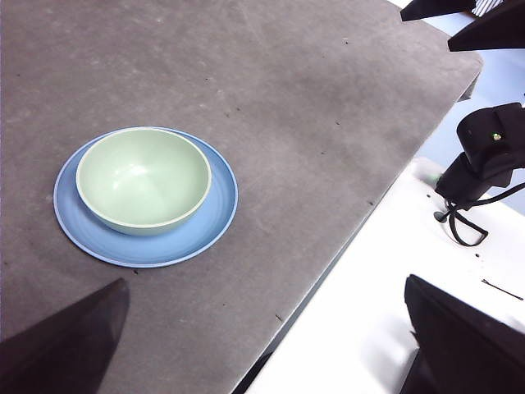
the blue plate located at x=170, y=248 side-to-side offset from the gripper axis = left: 11.1 cm
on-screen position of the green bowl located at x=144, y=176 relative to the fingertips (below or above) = above
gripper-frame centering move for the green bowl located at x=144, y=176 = left: 15.6 cm / down: 6.9 cm
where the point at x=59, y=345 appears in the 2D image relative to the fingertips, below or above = below
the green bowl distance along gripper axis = 34.2 cm
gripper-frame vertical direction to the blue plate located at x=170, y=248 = down
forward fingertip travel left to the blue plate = 26.5 cm
